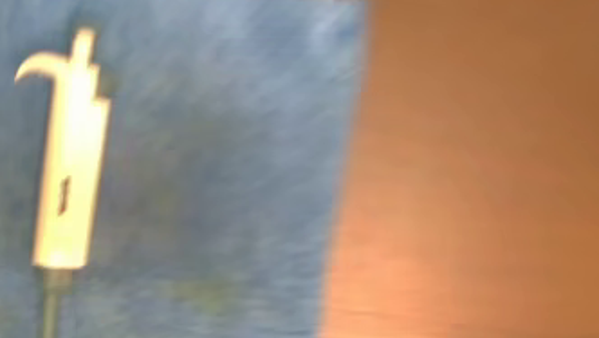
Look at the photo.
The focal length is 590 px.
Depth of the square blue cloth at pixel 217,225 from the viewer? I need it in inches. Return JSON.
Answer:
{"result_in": 14.2}
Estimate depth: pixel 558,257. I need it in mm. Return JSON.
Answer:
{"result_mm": 407}
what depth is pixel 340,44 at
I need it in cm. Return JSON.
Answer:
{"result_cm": 36.8}
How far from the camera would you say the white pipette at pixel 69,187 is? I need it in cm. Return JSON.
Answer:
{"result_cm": 32.3}
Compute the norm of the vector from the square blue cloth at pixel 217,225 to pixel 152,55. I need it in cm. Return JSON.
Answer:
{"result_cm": 11.2}
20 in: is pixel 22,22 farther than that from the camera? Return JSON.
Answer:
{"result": false}
